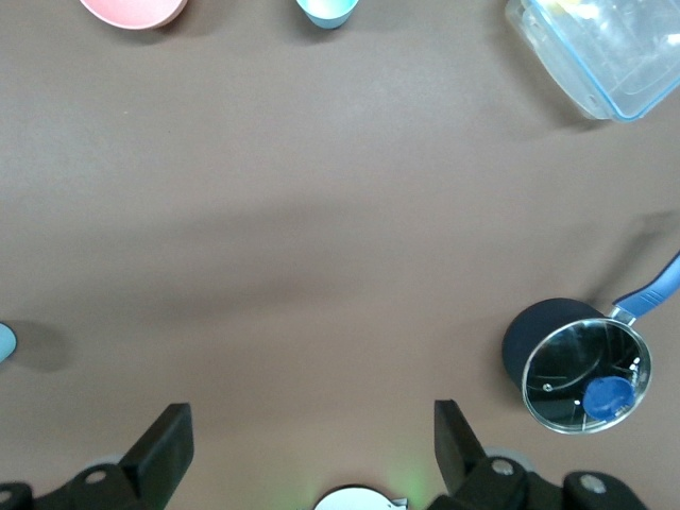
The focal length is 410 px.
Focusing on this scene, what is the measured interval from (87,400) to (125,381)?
0.071 meters

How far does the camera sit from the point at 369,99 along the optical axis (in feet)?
1.692

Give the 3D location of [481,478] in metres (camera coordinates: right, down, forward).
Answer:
(0.034, 0.055, 0.100)

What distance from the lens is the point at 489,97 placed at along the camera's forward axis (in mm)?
515

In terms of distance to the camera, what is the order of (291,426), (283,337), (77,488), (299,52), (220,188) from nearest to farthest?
(77,488), (299,52), (220,188), (283,337), (291,426)

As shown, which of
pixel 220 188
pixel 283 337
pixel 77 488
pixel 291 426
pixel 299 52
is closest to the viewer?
pixel 77 488

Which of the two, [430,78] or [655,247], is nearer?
[430,78]

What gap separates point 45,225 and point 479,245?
595 millimetres

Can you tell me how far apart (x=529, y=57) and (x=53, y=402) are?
0.833 m

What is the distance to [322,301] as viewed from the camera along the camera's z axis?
588mm

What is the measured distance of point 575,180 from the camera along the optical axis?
21.42 inches

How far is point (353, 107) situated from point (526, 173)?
0.800 ft

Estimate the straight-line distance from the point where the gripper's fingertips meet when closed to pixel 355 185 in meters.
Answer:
0.412

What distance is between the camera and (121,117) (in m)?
0.519

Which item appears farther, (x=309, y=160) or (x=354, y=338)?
(x=354, y=338)

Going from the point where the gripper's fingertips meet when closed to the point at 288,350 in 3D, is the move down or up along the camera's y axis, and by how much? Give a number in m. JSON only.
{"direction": "down", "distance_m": 0.078}

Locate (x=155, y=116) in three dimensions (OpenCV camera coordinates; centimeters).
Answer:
(-23.7, -17.8, 51.9)

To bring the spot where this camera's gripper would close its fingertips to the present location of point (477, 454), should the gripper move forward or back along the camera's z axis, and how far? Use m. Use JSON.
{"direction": "back", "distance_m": 0.049}

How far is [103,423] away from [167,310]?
0.743 ft

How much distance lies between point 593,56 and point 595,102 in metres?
0.052

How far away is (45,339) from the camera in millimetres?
599

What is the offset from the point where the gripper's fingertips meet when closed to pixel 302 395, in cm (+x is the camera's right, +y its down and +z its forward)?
(-5.1, 15.3, 46.5)

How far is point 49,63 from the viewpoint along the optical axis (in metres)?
0.501

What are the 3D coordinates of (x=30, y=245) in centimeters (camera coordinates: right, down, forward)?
(-43.1, -1.5, 56.1)

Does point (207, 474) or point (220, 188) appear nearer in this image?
point (220, 188)

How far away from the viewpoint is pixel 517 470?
0.103 meters

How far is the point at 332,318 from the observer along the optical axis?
59.5 centimetres
